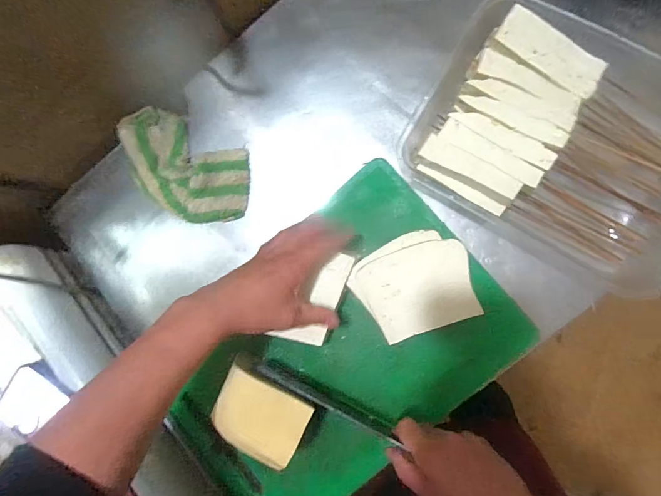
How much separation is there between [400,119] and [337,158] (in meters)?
0.104

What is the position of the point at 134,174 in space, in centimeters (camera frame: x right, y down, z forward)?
(-29.2, -11.0, 56.7)

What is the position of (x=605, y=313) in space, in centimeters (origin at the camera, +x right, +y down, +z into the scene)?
(87.8, 20.9, 121.5)

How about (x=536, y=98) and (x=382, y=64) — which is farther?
(x=382, y=64)

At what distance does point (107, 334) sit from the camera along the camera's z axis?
1.930 ft

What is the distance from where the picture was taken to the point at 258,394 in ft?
1.357

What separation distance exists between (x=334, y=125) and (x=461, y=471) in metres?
0.455

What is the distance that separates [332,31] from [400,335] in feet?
1.424

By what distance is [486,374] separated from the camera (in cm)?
51.2

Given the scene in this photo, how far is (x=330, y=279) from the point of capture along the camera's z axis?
47.5cm

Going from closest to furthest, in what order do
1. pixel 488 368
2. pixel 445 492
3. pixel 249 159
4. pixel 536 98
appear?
pixel 445 492 → pixel 536 98 → pixel 488 368 → pixel 249 159

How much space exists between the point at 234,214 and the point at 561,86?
44.9 centimetres

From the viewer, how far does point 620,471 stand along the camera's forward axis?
121.9 cm

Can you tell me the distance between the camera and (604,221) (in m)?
0.498

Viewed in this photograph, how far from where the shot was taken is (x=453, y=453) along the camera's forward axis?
365 mm

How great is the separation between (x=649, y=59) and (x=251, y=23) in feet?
1.709

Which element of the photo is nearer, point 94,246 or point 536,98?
point 536,98

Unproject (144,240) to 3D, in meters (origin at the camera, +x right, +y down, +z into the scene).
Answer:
(-0.284, -0.012, 0.580)

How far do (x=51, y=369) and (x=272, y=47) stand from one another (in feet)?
1.786

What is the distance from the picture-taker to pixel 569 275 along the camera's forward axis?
1.675ft

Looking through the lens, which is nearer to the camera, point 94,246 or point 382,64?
point 382,64

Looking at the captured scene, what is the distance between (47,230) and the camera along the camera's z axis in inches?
23.12

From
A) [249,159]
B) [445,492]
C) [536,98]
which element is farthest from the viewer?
[249,159]
